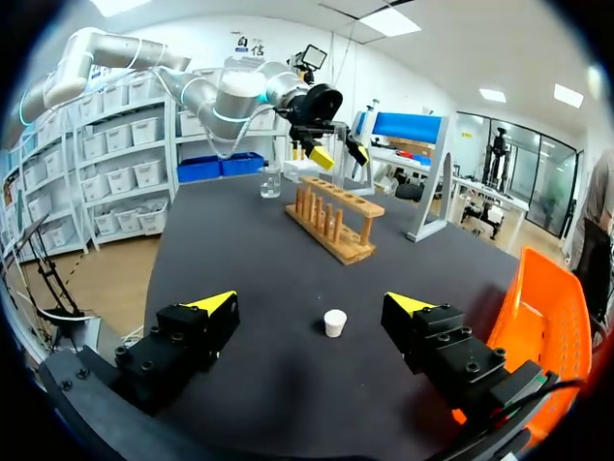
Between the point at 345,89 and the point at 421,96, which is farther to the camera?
the point at 421,96

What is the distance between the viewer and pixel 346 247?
0.34 meters

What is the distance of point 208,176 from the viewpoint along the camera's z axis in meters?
1.69

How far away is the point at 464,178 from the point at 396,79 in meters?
2.55

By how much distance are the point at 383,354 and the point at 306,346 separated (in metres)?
0.08

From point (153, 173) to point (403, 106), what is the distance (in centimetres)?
407.6

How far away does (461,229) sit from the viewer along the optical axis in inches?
17.24

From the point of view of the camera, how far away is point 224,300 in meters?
0.09

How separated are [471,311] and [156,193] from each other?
8.151 ft

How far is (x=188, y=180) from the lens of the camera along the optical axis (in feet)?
5.31

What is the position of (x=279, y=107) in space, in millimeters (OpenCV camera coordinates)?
(-60, -259, 371)

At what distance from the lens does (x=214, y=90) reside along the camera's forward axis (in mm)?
401

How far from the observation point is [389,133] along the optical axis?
0.43 metres

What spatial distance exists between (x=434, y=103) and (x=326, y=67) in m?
3.02

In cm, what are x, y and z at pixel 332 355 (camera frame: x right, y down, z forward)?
(2.5, 12.5, 17.5)

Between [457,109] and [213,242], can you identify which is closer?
[213,242]

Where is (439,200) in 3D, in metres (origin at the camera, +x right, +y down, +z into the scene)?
(2.492, -0.540, 3.248)

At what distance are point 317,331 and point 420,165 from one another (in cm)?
222.7

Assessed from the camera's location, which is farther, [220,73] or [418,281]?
[220,73]

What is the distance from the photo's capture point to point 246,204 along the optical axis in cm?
53.4

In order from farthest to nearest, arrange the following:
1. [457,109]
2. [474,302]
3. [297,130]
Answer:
[457,109] > [297,130] > [474,302]

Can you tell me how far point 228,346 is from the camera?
0.18 meters

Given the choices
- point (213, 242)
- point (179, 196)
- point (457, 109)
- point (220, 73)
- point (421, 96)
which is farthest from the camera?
point (457, 109)
